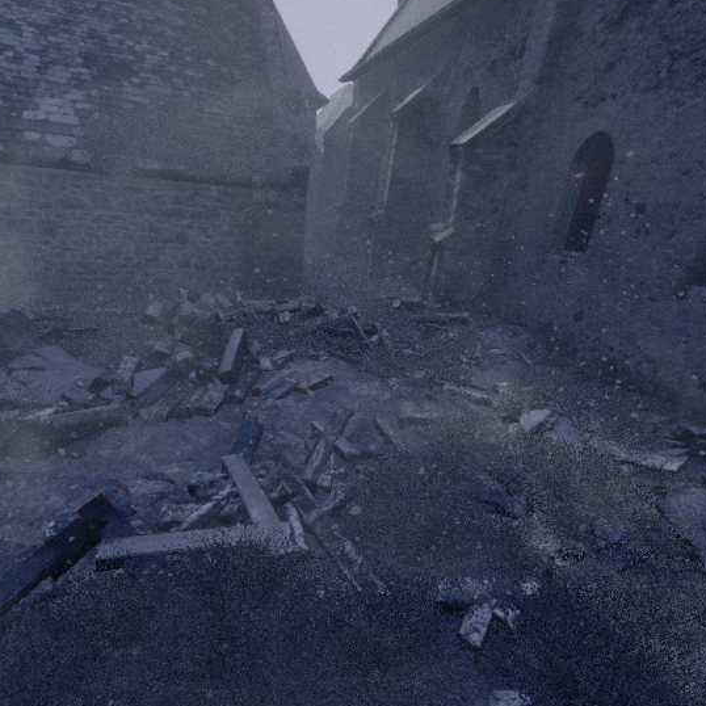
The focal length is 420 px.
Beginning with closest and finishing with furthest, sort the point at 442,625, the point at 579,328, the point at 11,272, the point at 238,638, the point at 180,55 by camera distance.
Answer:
the point at 238,638 < the point at 442,625 < the point at 579,328 < the point at 11,272 < the point at 180,55

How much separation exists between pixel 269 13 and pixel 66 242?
837 centimetres

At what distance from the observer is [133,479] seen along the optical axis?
13.8ft

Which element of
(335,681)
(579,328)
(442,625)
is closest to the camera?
(335,681)

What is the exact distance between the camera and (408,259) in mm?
13667

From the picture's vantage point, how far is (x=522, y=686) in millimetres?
2666

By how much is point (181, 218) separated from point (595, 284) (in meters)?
8.68

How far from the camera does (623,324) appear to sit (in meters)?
6.90

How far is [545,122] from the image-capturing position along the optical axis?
28.5 ft

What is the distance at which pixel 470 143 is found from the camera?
8.54m

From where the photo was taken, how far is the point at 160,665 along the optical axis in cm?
232

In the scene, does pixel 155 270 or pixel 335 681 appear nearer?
pixel 335 681

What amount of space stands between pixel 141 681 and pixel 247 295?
8.36 meters

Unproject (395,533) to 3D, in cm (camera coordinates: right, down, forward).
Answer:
(37, 156, 352)

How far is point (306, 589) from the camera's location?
3085 millimetres

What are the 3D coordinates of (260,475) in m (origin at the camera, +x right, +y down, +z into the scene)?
(-0.95, 1.27, 4.26)

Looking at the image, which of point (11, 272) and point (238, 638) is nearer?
point (238, 638)

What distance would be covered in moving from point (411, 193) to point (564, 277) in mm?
6279

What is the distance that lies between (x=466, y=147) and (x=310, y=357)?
5190 millimetres

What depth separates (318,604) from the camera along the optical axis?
296 centimetres

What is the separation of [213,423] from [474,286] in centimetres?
681

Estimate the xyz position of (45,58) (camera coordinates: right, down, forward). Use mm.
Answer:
(-6696, -6374, 9654)

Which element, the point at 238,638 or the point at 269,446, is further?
the point at 269,446
